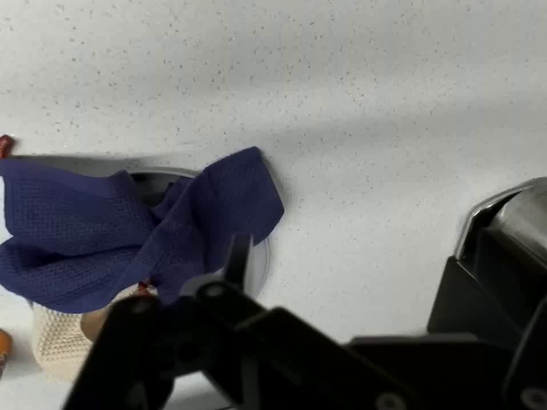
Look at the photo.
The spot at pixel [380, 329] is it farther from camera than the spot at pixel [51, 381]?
yes
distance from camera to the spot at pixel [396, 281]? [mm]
615 mm
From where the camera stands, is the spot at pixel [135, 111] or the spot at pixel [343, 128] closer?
the spot at pixel [135, 111]
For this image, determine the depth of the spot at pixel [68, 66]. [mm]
356 mm
